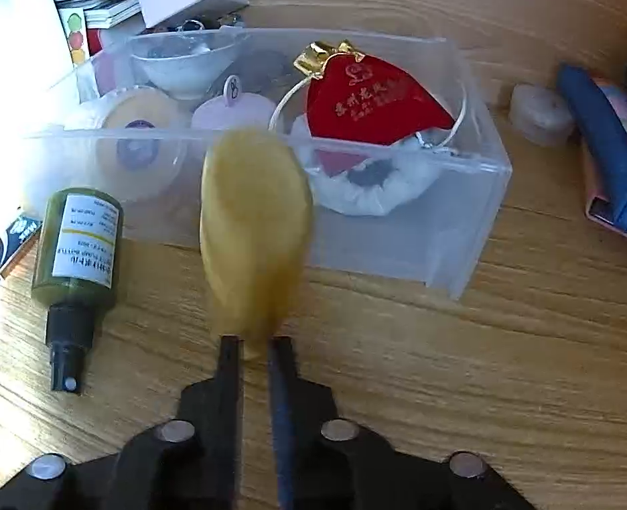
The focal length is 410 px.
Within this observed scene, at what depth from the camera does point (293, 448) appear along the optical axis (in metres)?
0.078

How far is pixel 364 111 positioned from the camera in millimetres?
200

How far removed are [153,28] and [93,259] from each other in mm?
253

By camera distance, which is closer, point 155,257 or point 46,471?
point 46,471

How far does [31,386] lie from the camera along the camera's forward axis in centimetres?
15.2

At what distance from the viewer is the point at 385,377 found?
16.9 centimetres

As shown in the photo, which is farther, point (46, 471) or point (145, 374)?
point (145, 374)

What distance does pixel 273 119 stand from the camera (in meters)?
0.230

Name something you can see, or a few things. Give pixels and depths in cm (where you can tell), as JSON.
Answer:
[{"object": "red pouch", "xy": [374, 98], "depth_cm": 19.9}, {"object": "yellow tube", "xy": [254, 232]}, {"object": "clear plastic bin", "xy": [471, 232]}, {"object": "small bowl", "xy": [183, 68], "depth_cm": 29.8}]

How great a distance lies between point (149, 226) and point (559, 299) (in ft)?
0.745

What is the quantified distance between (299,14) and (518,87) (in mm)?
213

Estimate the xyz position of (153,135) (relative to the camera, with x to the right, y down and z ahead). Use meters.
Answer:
(-0.066, -0.051, 0.159)

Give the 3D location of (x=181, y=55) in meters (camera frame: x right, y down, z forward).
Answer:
(-0.100, -0.159, 0.289)

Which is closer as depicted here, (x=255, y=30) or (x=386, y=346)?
(x=386, y=346)

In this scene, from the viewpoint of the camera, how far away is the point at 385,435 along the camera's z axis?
5.92 inches

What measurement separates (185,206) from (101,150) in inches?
1.95

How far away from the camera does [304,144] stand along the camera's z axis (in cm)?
15.3

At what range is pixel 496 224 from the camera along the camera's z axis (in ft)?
0.784
